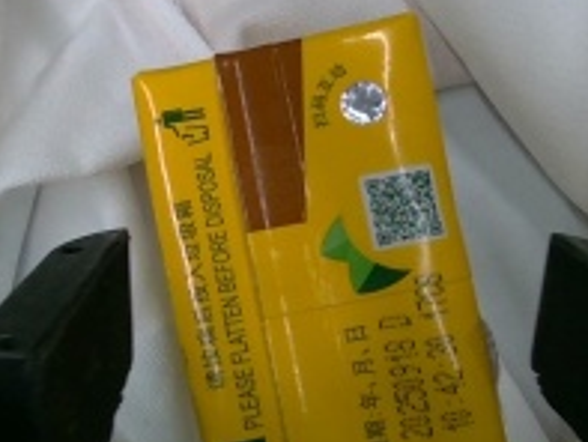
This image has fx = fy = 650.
Q1. From this vantage point, how far off is point x=144, y=303, in inches? Digits only.
A1. 6.4

Q2. From this vantage point, how far off is the yellow drink carton @ x=326, y=282, in inches? Digits only.
A2. 3.3

Q3. From this vantage point, how far off is point x=207, y=279, in inches? Digits only.
A3. 3.3

Q4. From this vantage point, how far off is point x=455, y=79, in inches? Digits only.
A4. 7.9

Q5. From this vantage point, how far off is point x=252, y=234, in inches? Digits only.
A5. 3.3

Q6. From this vantage point, how far off is point x=470, y=377, in inches? Digits only.
A6. 3.2

